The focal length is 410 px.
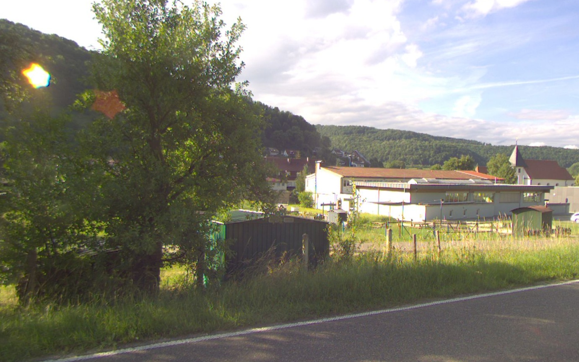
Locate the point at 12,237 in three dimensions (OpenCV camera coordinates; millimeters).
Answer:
(-4240, 839, 6389)

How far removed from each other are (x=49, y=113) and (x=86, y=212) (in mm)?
2321

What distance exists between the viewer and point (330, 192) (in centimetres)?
7370

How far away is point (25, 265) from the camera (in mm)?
6042

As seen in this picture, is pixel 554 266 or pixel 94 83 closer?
pixel 94 83

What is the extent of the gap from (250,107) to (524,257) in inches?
249

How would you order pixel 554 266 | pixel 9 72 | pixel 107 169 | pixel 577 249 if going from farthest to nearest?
1. pixel 577 249
2. pixel 9 72
3. pixel 554 266
4. pixel 107 169

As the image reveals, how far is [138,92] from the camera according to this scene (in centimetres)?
643

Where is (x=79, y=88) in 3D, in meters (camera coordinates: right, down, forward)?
(-3.25, -1.37, 6.52)

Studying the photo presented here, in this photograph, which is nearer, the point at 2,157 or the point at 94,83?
the point at 94,83

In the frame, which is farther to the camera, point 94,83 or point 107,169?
point 107,169

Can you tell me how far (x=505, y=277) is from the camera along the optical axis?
24.0ft

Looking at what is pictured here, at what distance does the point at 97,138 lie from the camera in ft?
19.5

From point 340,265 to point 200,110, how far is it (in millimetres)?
3478

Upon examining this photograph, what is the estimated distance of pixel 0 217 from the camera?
21.2 feet

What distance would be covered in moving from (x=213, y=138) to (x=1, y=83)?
393cm

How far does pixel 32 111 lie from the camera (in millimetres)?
6353

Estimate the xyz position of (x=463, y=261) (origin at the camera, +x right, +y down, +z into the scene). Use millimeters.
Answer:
(3276, 1460, 7647)

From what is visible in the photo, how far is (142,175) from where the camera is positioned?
238 inches

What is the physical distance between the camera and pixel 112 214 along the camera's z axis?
6263 mm

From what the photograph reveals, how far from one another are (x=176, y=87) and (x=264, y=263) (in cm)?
316

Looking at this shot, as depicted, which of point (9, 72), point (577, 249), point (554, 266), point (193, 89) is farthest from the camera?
point (577, 249)

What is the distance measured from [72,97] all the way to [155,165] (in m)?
1.86
